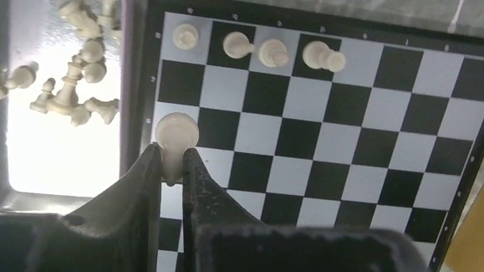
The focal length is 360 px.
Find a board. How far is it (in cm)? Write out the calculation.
Location: (346, 147)
Endpoints: (139, 106), (481, 159)
Span in the image = sqrt((481 - 139)^2 + (159 - 106)^2) = 346 px
Physical span: about 27.6 cm
Depth = focal length * physical span / span in the image = 360 * 27.6 / 346 = 28.7 cm
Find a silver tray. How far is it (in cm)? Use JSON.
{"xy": [32, 164], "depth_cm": 29.2}
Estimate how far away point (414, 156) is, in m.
0.29
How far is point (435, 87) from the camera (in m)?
0.27
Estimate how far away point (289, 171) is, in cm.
28.6
